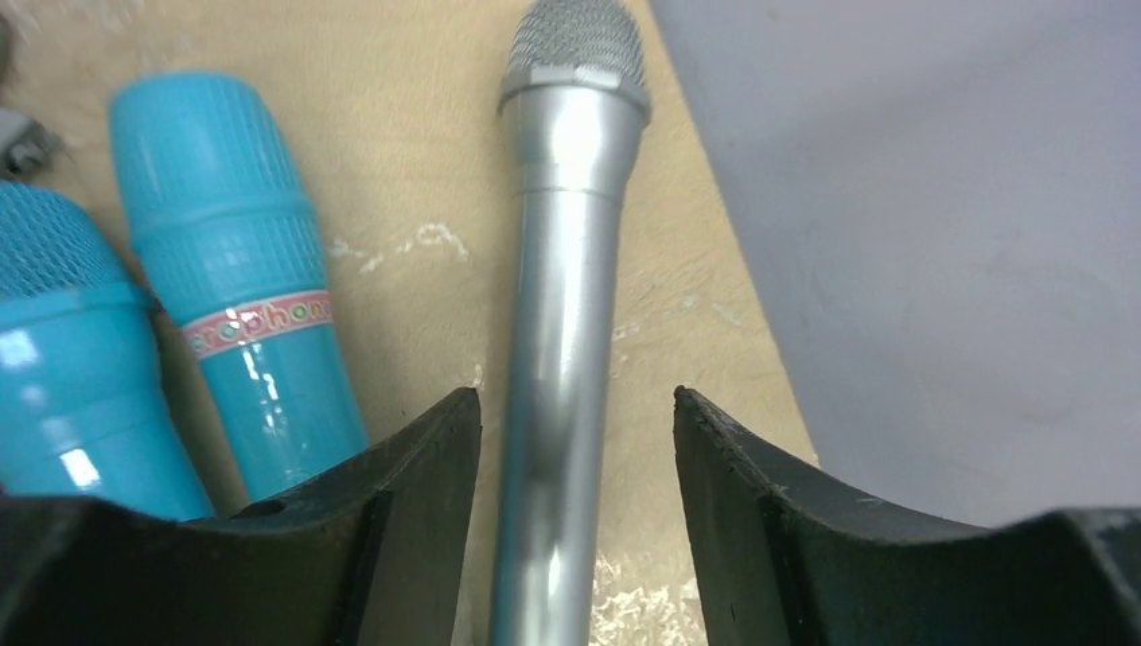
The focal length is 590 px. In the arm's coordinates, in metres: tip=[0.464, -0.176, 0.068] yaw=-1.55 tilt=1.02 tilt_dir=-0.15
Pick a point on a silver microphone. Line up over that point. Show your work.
Silver microphone: pixel (559, 337)
Where the gripper would land: (551, 434)
Gap right in the image ≈ 0.002 m
Gap up in the image ≈ 0.028 m
Image right, in the arm's axes = (cos(yaw), sin(yaw)) = (cos(-1.55), sin(-1.55)) = (0.021, -1.000)
Image up, in the arm's axes = (-sin(yaw), cos(yaw)) = (1.000, 0.021)
Move = gap right × image right + gap up × image up = 0.002 × (0.021, -1.000) + 0.028 × (1.000, 0.021) = (0.028, -0.001) m
New position = tip + move = (0.464, -0.176) + (0.028, -0.001) = (0.492, -0.177) m
Length of the move = √(0.028² + (-0.001)²) = 0.028 m
Lined up to begin with (within 0.02 m)? 0.028 ≥ 0.02, so no
